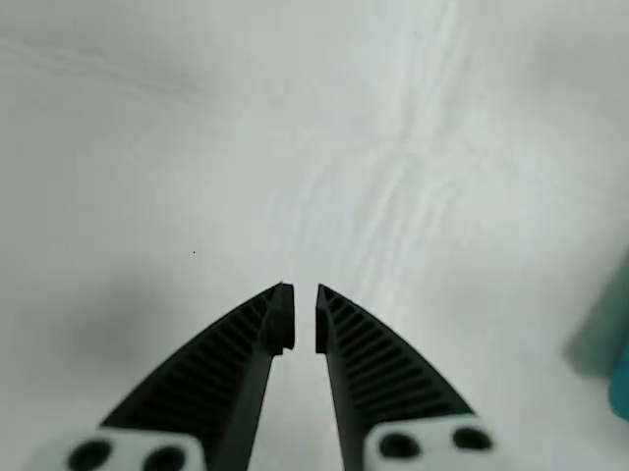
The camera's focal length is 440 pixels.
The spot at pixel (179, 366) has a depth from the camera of 0.096 m.
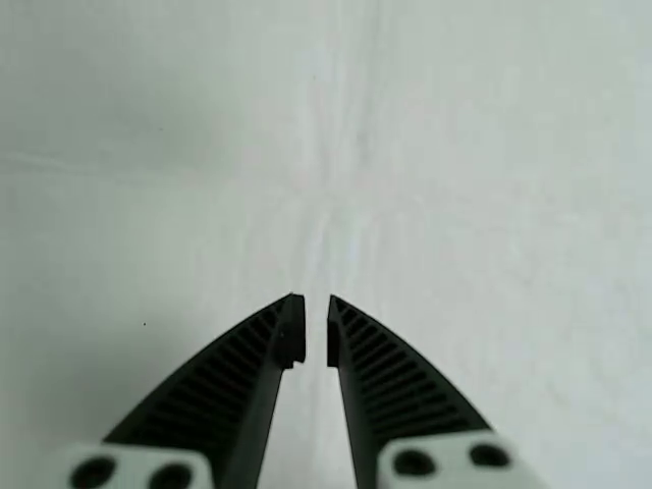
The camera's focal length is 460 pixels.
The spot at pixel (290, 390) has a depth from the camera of 0.235 m.
